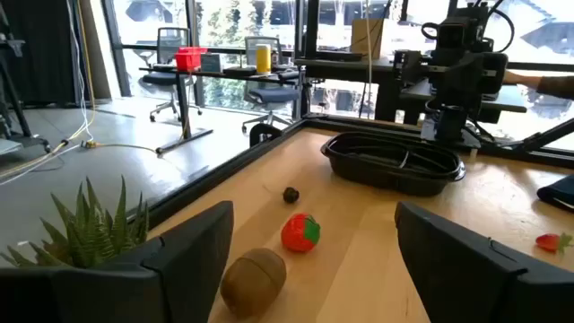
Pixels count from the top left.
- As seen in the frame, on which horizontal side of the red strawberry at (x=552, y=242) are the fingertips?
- Left.
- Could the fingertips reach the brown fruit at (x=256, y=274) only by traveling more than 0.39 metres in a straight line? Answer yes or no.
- No.
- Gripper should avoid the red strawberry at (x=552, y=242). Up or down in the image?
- Up.
